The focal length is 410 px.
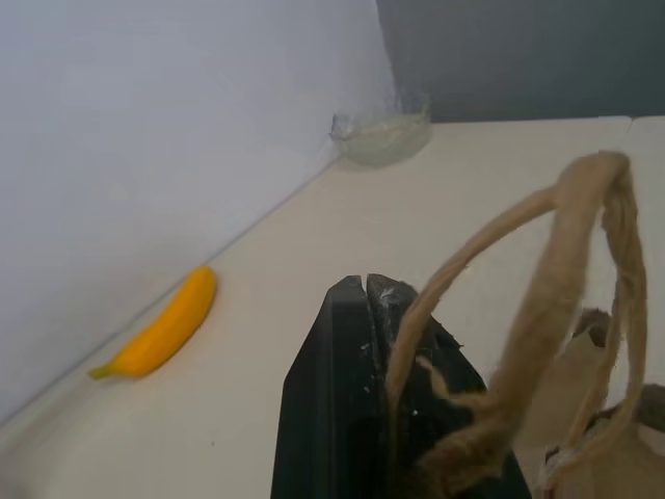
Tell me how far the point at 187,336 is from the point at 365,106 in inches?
23.28

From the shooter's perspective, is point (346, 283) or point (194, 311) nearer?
point (346, 283)

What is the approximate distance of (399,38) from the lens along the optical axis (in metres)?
0.842

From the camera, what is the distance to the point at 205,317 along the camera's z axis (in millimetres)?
503

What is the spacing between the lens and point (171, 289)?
608mm

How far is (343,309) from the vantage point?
0.248 ft

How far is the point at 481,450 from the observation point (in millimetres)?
63

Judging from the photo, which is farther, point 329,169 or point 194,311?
point 329,169

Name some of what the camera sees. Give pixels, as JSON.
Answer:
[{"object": "pale cord handles", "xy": [555, 286]}]

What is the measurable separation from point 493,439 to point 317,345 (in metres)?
0.031

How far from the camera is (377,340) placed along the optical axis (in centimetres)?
6.9

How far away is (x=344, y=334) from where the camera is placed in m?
0.069

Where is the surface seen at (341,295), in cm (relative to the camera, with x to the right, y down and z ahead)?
(0.1, 0.9, 8.2)

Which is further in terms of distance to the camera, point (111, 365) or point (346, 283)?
point (111, 365)

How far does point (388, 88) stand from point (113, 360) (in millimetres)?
744

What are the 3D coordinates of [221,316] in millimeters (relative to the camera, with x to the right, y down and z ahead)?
(-135, 78, 494)

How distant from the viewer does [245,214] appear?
0.688 m
